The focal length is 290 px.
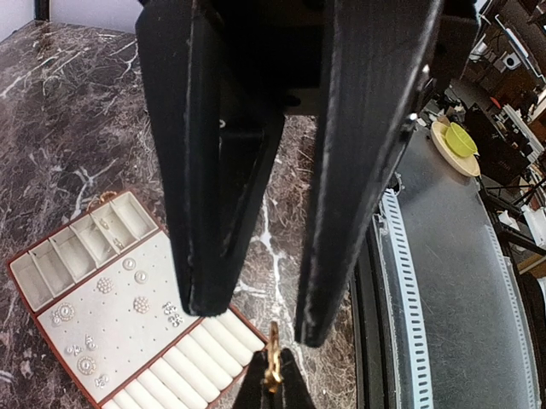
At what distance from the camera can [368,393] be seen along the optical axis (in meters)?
0.268

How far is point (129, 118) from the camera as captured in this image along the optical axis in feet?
1.210

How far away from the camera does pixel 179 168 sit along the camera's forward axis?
0.192ft

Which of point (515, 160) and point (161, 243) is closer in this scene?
point (161, 243)

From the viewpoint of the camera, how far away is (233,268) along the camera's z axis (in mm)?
77

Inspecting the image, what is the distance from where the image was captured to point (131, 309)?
221 mm

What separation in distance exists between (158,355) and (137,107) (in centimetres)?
33.6

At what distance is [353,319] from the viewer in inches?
12.56

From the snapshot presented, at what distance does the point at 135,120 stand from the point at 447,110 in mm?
3974

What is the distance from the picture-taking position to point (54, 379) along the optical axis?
0.174 metres

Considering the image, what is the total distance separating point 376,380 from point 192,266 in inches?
12.63

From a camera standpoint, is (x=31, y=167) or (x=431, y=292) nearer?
(x=31, y=167)

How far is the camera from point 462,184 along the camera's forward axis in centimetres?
64.4

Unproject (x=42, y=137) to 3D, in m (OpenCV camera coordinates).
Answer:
(-0.292, -0.089, 0.297)

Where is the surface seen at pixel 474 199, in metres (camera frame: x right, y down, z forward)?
(0.541, -0.016, 0.628)

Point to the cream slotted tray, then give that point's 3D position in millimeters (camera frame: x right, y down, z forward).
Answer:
(51, 277), at (-192, 64, 209)

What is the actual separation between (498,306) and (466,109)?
388.4 centimetres

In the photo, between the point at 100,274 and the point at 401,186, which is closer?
the point at 100,274
